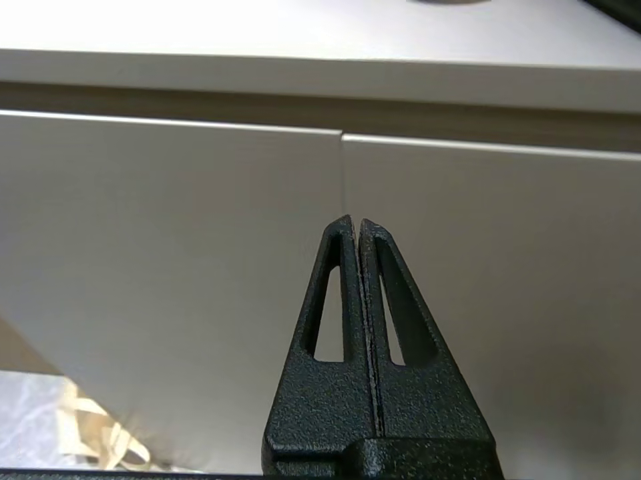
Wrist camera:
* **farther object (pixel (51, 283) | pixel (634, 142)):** pixel (51, 283)
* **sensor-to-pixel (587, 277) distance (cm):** 32.5
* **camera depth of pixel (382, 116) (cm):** 27.9
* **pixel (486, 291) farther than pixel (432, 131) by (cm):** 8.3
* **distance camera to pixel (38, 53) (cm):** 30.0
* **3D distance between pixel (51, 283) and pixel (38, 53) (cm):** 31.0
